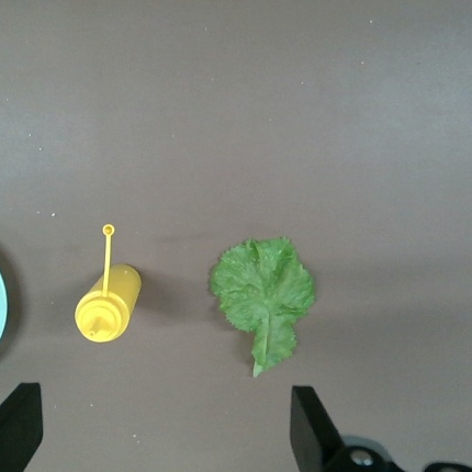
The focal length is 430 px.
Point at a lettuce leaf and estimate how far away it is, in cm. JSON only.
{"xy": [262, 283], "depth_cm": 50.1}
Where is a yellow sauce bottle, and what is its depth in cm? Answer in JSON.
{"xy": [103, 311], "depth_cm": 35.8}
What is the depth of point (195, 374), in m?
0.525
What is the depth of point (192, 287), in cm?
51.2
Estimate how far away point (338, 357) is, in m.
0.524
